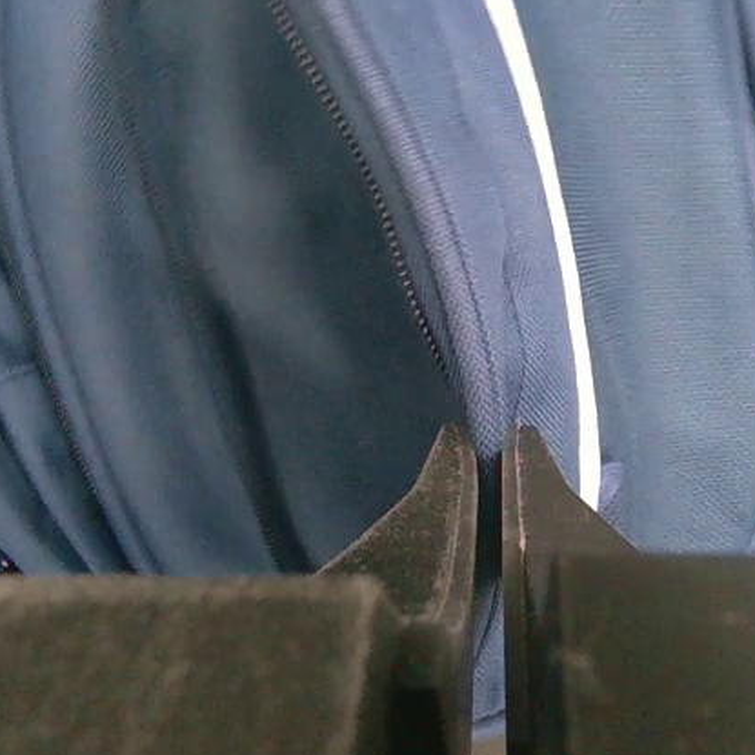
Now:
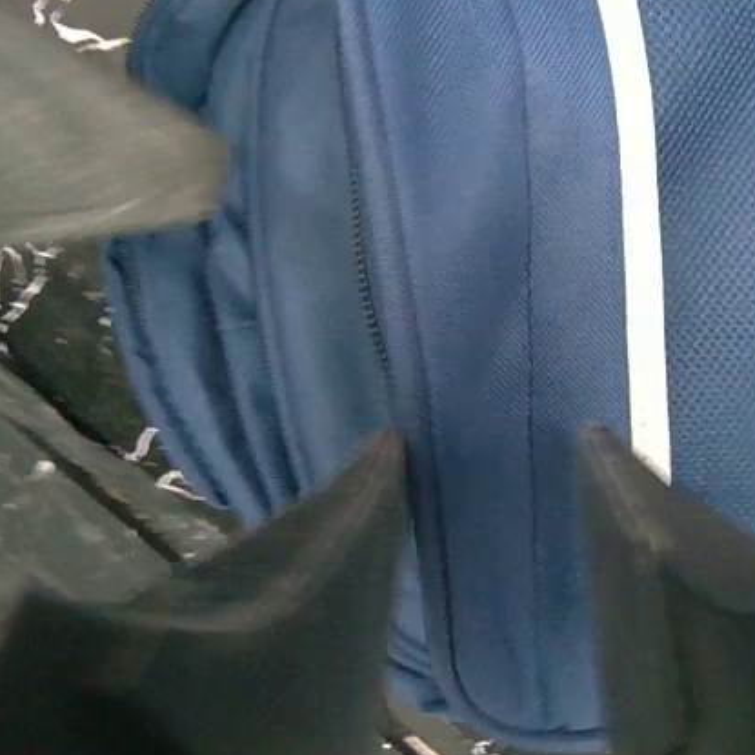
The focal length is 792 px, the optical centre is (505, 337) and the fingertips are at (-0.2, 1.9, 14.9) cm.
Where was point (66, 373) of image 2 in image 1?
out of view
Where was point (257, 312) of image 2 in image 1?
[37, 351]
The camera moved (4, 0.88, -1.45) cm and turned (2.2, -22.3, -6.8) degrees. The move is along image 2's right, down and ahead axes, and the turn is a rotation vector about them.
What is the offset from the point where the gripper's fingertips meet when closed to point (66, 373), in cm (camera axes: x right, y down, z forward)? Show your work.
In image 1: out of view, so can't triangulate
Depth by eye ≈ 33.4 cm
Right of the camera ≈ -18.7 cm
Down from the camera ≈ 1.6 cm
From the fingertips = (right, down, depth) - fingertips = (-18.7, 1.6, 33.4) - (-0.2, 1.9, 14.9) = (-18.5, -0.3, 18.5) cm
Would the fingertips close on that exact spot? no
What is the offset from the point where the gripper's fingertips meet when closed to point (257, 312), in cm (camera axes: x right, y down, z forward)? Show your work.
In image 1: (37, 351)
Lens distortion: small
Corrected for the turn = (37, 351) rotated by (-2.2, 22.3, 6.8) degrees = (389, 347)
Shift in x = 389 - 257 = 132 px
Pixels from centre = 389 - 505 = -116 px
Depth = (focal length × move right - pixels from centre × move ahead) / shift = (792 × 4 - (-116) × (-1.45)) / 132 = (3168 - 168.2) / 132 = 2999.8 / 132 = 22.7 cm
Right of the camera = (x - centre x) × depth / focal length = (257 - 505) × 22.7 / 792 = -7.1 cm
Down from the camera = (y - centre y) × depth / focal length = (312 - 337) × 22.7 / 792 = -0.7 cm
From the fingertips = (right, down, depth) - fingertips = (-7.1, -0.7, 22.7) - (-0.2, 1.9, 14.9) = (-6.9, -2.6, 7.8) cm
Would the fingertips close on that exact spot? no
